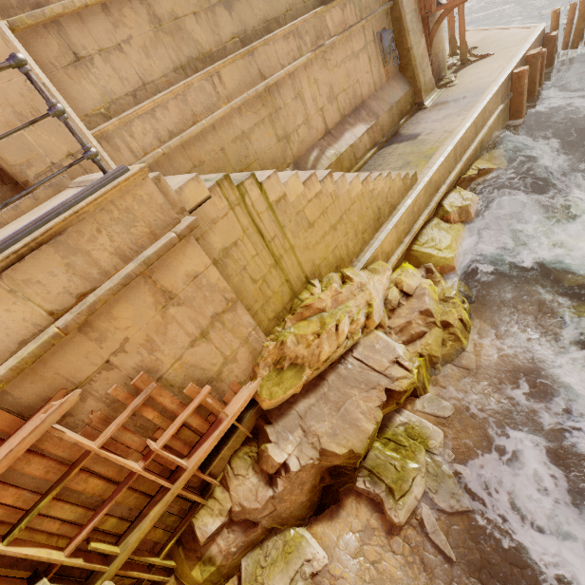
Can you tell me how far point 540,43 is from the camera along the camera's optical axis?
11898mm

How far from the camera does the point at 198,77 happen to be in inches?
225

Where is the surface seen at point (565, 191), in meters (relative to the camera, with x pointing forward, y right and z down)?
(8.51, 7.73, -2.87)

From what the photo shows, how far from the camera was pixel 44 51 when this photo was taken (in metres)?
4.37

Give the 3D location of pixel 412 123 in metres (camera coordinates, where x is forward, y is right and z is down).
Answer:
(9.94, 3.96, -5.57)

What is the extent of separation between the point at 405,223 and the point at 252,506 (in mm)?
6126

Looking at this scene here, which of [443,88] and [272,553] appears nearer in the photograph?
[272,553]

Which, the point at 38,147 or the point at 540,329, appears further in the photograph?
the point at 540,329

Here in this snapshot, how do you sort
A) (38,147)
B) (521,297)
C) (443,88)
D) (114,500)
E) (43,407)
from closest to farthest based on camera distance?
(43,407) → (114,500) → (38,147) → (521,297) → (443,88)

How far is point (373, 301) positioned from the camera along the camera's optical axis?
18.4 feet

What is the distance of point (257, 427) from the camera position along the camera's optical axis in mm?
4682

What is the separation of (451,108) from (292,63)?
5632 millimetres

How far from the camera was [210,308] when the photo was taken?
152 inches

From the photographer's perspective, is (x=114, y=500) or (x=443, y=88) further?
(x=443, y=88)

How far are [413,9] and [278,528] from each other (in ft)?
45.4

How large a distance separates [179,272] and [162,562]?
12.3 feet

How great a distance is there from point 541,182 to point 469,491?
9350mm

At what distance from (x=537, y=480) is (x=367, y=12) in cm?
1155

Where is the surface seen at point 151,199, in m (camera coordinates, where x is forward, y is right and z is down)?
(3.09, -1.43, -0.94)

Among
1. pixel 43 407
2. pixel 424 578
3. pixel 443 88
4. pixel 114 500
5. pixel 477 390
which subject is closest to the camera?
pixel 43 407

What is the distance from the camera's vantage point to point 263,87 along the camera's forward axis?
21.7 ft

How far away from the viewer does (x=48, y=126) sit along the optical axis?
4091 mm

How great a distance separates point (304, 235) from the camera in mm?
4873
